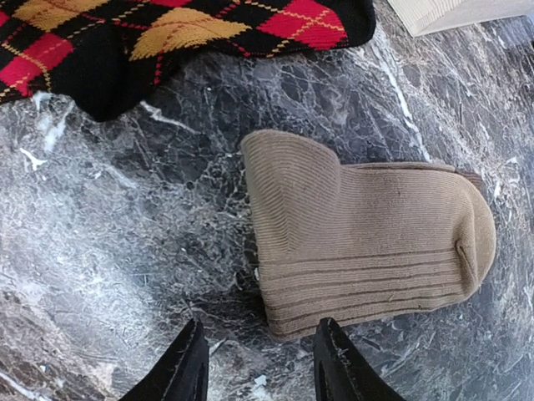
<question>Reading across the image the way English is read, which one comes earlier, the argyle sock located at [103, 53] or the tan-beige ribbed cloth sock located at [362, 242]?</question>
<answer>The argyle sock.</answer>
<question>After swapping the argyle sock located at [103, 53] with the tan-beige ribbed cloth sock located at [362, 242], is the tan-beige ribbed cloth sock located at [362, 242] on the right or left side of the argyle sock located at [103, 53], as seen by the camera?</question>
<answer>Left.</answer>
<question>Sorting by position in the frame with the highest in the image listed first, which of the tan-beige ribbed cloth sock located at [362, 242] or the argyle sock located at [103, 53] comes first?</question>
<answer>The argyle sock.</answer>
